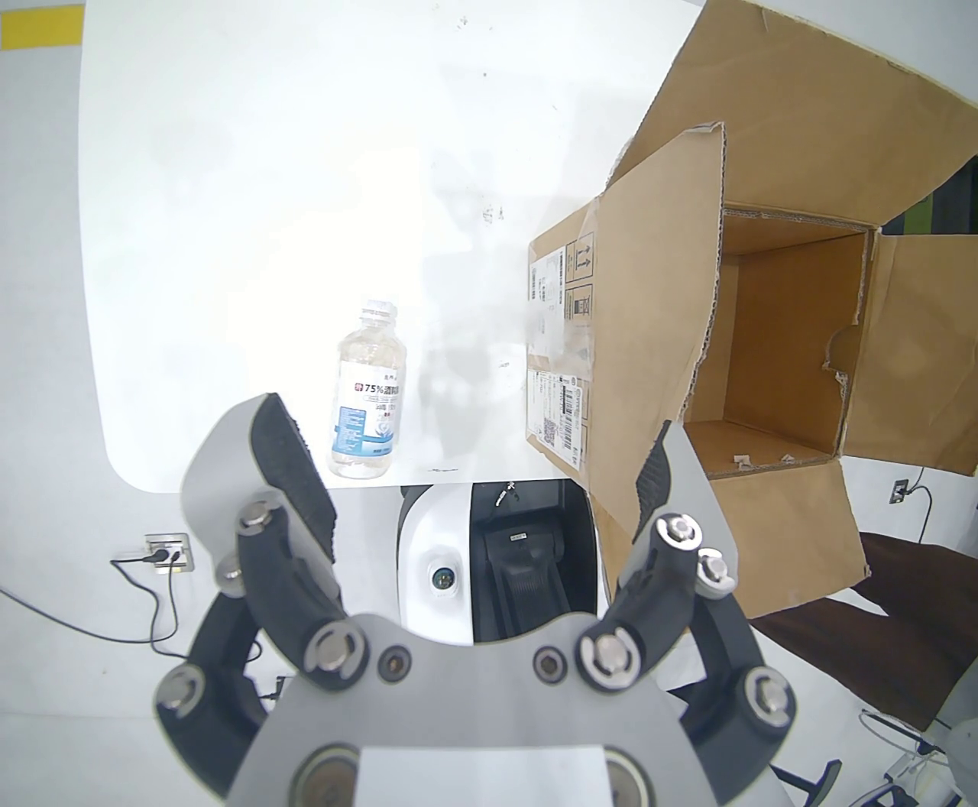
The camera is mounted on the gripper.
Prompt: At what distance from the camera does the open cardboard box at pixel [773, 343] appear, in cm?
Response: about 43.1 cm

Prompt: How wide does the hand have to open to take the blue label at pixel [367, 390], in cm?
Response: about 5.8 cm

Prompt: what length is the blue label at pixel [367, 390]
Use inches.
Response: about 3.6 in

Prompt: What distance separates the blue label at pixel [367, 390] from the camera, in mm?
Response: about 352 mm

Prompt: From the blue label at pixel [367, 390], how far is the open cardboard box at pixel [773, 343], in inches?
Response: about 18.9 in

